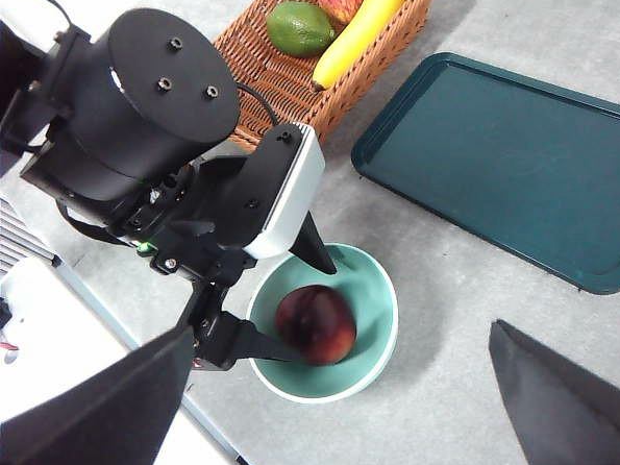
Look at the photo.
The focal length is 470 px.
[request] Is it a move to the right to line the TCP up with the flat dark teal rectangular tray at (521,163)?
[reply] Yes
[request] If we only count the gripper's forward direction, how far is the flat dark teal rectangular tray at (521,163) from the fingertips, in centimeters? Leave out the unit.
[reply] 29.7
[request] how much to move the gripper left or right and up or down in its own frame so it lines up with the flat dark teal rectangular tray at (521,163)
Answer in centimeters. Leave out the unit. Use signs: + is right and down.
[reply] 15.6, 2.7
